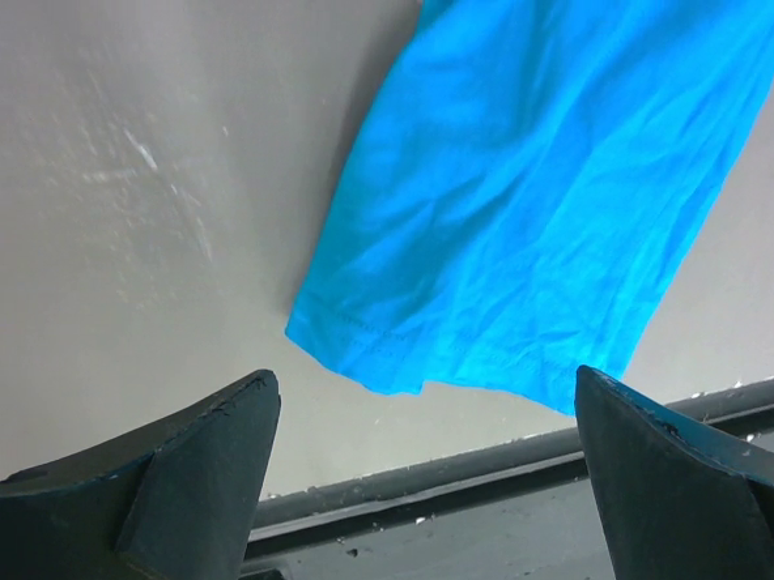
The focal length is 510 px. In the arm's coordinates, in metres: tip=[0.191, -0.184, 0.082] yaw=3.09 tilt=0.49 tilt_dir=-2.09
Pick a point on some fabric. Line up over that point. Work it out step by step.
Fabric: at (547, 149)
Going straight down, the gripper lands at: (402, 327)
Gap right in the image: about 0.060 m
Gap up in the image: about 0.055 m
Image right, in the arm's axes = (cos(yaw), sin(yaw)) = (cos(3.09), sin(3.09)) = (-0.999, 0.052)
Image up, in the arm's axes = (-sin(yaw), cos(yaw)) = (-0.052, -0.999)
Move = gap right * image right + gap up * image up = 0.060 * (-0.999, 0.052) + 0.055 * (-0.052, -0.999) = (-0.063, -0.052) m
Goal = tip + move = (0.191, -0.184) + (-0.063, -0.052) = (0.128, -0.236) m
Length of the move = sqrt((-0.063)^2 + (-0.052)^2) = 0.082 m
Lined up before the move (within 0.02 m)? 0.082 >= 0.02, so no
